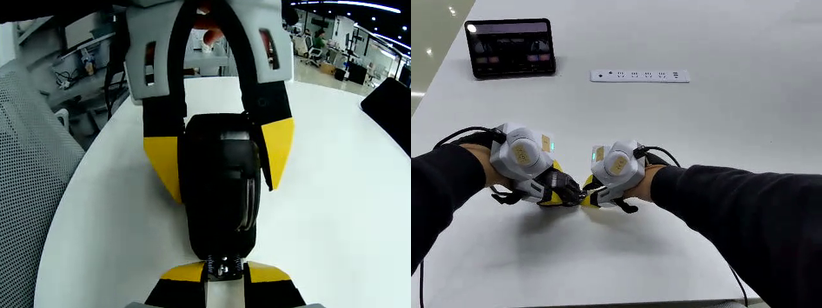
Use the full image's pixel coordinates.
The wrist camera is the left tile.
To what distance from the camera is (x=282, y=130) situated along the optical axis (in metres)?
0.105

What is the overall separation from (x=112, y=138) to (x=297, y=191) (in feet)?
0.859

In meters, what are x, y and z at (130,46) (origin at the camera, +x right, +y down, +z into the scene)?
(-0.045, -0.064, 0.089)

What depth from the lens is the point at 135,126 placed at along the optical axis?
27.7 cm

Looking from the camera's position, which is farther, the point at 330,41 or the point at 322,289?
the point at 330,41

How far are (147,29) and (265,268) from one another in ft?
0.500

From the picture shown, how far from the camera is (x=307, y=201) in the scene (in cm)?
15.6

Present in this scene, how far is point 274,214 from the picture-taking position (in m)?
0.149

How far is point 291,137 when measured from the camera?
0.107 meters

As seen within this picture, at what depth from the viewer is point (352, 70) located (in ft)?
9.372

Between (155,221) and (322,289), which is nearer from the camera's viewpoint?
(322,289)

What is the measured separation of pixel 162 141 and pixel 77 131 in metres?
1.664

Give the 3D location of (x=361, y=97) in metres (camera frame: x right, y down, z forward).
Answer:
(0.486, -0.201, 0.409)

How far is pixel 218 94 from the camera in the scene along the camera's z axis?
0.354 m

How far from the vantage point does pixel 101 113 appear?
125.7cm

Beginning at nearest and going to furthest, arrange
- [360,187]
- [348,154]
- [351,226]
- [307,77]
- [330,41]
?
[351,226], [360,187], [348,154], [307,77], [330,41]

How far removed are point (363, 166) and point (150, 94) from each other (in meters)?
0.269

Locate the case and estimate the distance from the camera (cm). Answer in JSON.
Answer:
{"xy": [221, 181], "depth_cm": 9.3}
